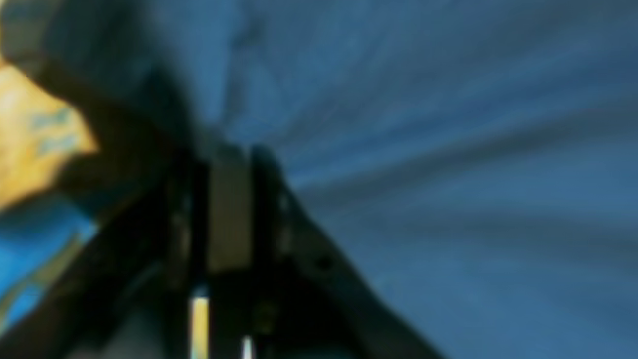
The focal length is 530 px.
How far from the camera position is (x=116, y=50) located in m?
0.116

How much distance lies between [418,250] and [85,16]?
11.0 centimetres

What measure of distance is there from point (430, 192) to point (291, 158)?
43mm

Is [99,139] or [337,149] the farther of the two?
[337,149]

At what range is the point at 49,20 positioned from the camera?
0.113m

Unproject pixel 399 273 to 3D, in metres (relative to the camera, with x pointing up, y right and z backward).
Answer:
(-0.028, 0.023, -0.160)

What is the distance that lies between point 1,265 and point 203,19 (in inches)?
2.90

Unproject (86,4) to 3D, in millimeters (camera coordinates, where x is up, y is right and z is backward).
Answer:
(39, -52, -113)

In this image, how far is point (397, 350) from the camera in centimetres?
7.0

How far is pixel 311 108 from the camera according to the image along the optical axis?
0.458 feet

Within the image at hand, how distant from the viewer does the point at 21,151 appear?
11.1 centimetres

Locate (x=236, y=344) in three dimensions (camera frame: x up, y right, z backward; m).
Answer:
(-0.033, -0.017, -0.104)

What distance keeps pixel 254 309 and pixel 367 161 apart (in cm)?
6.1

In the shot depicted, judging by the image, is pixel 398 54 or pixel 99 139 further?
pixel 398 54

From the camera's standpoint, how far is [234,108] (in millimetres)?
130

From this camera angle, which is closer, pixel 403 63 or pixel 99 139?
pixel 99 139

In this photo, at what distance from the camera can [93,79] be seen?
11.5 cm

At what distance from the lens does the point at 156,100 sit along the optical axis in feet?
0.396

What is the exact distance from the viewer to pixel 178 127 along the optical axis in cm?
12.4

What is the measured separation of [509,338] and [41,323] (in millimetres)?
152

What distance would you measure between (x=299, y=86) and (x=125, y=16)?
4.5 centimetres
